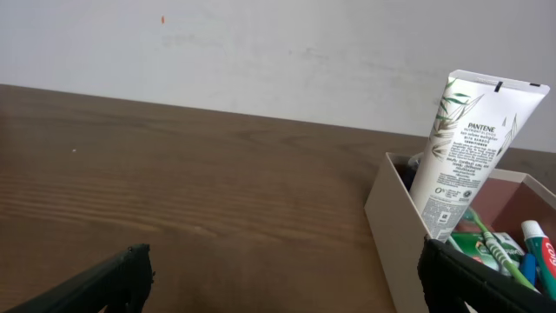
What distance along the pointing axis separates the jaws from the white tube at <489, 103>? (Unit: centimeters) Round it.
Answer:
15 cm
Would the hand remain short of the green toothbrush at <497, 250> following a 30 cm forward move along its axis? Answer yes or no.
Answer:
no
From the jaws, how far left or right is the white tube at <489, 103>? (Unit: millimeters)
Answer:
right: 170 mm
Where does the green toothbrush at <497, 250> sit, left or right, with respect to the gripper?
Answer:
right
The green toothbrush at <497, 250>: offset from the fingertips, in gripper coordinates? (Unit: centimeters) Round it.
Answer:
right: 24 cm / down: 16 cm / forward: 16 cm
